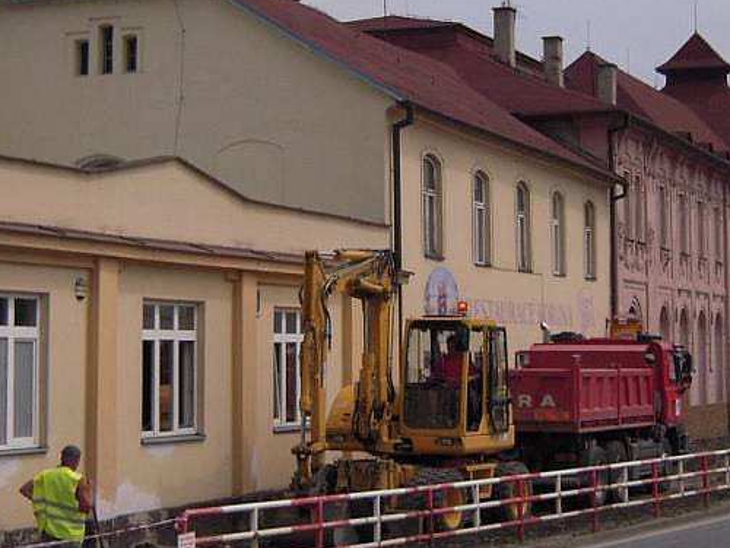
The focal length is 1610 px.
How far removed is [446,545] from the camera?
20457 millimetres

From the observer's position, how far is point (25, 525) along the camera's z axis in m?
18.9

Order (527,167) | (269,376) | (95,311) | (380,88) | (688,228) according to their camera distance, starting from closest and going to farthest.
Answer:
(95,311) → (269,376) → (380,88) → (527,167) → (688,228)

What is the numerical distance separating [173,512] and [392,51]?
18858mm

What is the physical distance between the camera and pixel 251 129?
98.9 feet

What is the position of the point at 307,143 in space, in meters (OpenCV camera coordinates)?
(-1.06, -2.40, 29.77)

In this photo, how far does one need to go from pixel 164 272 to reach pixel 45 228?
2985mm

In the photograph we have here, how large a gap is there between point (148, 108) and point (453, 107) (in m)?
6.24

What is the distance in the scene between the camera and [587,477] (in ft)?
84.4

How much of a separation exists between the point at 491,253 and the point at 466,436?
1210 cm

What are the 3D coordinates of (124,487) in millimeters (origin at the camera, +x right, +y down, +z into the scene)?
(-3094, 2746, 20815)

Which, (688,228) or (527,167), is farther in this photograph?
(688,228)

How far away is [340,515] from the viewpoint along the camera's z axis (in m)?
19.1

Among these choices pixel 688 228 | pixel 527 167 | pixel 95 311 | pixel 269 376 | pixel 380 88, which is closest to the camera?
pixel 95 311

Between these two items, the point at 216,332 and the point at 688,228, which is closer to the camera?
the point at 216,332

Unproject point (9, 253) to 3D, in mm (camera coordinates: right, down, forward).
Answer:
(-4159, -239, 18909)

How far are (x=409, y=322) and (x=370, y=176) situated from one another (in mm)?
7352

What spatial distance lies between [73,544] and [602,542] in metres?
9.16

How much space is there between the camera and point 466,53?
148ft

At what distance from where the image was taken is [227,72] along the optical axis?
30.2 meters

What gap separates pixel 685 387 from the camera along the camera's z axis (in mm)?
30845

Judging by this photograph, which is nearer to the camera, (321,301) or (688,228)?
(321,301)

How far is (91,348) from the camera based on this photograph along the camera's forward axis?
20265 mm
